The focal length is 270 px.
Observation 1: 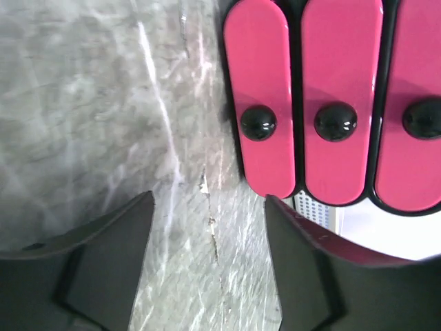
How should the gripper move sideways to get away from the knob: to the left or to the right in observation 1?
left

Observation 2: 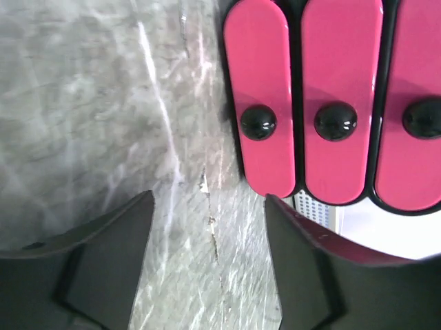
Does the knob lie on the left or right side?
right

